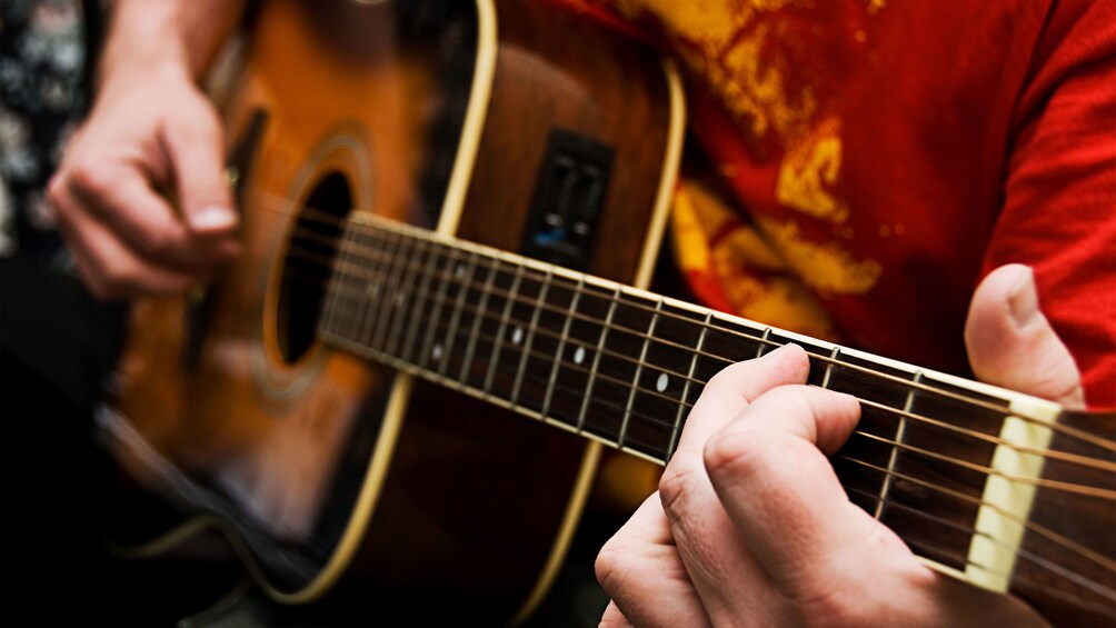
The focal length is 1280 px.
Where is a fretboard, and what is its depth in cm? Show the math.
Location: (654, 367)
Edge pixels: (336, 278), (989, 467)
Size in pixels = √((989 − 336)² + (467 − 278)²) = 680 px
Physical size ≈ 22.9 cm
Distance = focal length × physical size / size in pixels = 1280 × 22.9 / 680 = 43.1 cm
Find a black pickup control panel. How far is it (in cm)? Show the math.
Location: (567, 200)
Edge pixels: (554, 263), (581, 136)
Size in pixels = √((581 − 554)² + (263 − 136)²) = 130 px
Physical size ≈ 5.5 cm
Distance = focal length × physical size / size in pixels = 1280 × 5.5 / 130 = 54.2 cm
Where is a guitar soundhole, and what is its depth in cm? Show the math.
Location: (309, 263)
Edge pixels: (287, 361), (334, 172)
Size in pixels = √((334 − 287)² + (361 − 172)²) = 195 px
Physical size ≈ 9.7 cm
Distance = focal length × physical size / size in pixels = 1280 × 9.7 / 195 = 63.7 cm
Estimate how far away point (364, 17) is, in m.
0.64
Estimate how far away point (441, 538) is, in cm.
56.0
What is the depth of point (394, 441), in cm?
54.0
